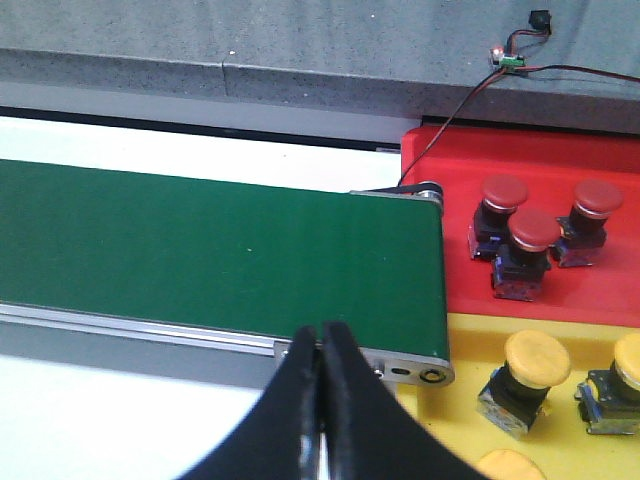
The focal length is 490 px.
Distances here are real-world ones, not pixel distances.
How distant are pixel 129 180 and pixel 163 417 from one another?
19.6cm

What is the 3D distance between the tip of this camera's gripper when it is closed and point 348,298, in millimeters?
222

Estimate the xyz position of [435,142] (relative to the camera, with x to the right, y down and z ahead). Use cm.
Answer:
(12.6, -9.1, 52.2)

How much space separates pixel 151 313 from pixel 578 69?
47.4 cm

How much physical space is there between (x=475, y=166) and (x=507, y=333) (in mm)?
242

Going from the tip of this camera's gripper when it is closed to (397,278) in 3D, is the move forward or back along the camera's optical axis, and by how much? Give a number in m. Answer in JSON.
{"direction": "forward", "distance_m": 0.234}

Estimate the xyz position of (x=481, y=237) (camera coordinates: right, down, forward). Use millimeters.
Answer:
(145, 8, 435)

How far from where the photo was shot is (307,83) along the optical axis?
524mm

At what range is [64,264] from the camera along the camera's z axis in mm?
355

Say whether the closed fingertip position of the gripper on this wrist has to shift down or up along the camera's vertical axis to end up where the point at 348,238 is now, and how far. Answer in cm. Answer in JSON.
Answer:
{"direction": "up", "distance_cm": 2.4}

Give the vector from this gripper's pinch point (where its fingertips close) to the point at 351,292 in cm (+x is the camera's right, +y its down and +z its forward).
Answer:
(2.1, 1.2, 22.4)

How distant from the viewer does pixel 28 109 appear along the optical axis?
62.9 cm

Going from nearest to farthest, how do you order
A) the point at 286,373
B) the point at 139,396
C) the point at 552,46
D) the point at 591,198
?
the point at 286,373 < the point at 139,396 < the point at 591,198 < the point at 552,46

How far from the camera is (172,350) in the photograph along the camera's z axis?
385mm

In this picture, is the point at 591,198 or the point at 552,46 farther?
the point at 552,46

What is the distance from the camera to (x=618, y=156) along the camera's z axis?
53.5 cm

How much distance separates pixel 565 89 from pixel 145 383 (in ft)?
1.535

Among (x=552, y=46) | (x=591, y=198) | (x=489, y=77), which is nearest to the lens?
(x=591, y=198)

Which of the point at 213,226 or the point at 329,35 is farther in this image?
the point at 329,35

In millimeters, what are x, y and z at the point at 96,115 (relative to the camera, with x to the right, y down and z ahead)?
(-274, -141, 618)

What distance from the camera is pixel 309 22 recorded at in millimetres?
607

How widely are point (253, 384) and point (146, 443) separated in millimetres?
80

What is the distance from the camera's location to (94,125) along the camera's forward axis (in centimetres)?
61.5

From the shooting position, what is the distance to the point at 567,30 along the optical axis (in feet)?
1.960

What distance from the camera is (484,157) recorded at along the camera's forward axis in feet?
1.823

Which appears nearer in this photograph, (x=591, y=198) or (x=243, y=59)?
(x=591, y=198)

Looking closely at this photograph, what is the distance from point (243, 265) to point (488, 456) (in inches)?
7.72
